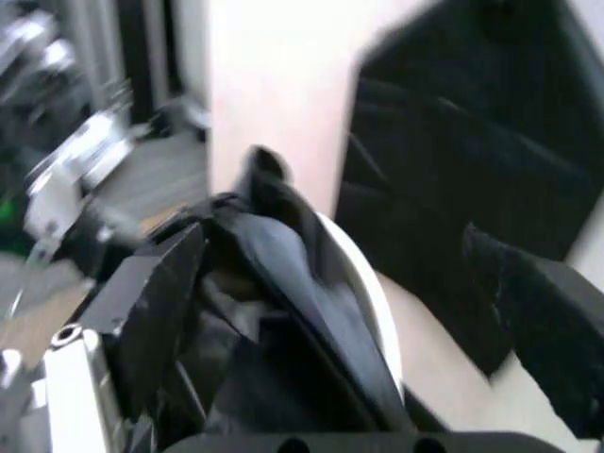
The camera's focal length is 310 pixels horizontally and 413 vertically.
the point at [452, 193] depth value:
398 millimeters.
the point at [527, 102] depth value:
321 millimeters.
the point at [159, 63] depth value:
1095 millimeters.
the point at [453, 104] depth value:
369 millimeters.
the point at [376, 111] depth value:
426 millimeters.
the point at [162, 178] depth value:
1030 millimeters.
